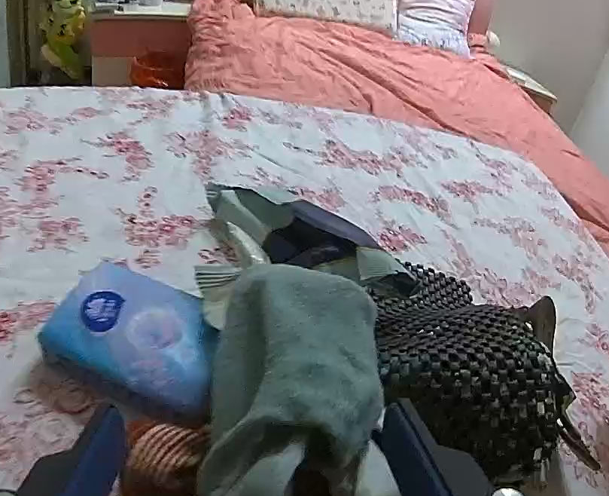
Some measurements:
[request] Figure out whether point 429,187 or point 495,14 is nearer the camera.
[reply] point 429,187
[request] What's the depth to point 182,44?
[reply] 70.3 in
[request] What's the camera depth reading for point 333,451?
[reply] 4.4 in
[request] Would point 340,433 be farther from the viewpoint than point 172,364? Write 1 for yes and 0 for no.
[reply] 0
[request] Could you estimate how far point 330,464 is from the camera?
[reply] 4.5 in
